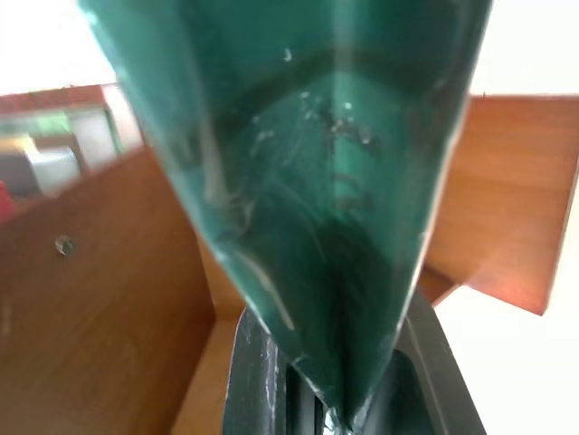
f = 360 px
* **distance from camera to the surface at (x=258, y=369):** 6.3 centimetres
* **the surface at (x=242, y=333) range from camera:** 6.9 centimetres
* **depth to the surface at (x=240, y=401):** 5.9 centimetres
